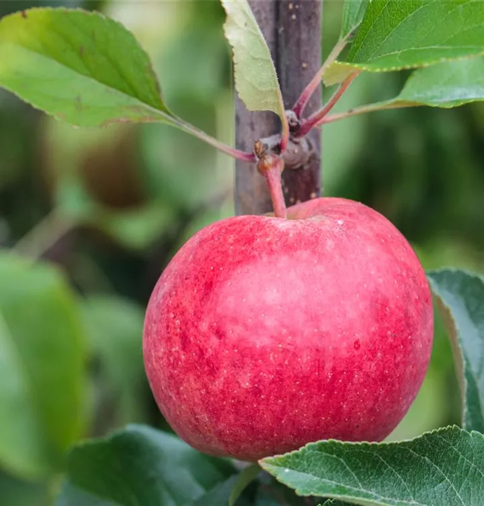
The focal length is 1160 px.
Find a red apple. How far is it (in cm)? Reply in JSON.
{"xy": [289, 330], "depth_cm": 28.6}
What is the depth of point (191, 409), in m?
0.302
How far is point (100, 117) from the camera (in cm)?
33.8
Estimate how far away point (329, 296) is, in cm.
28.8
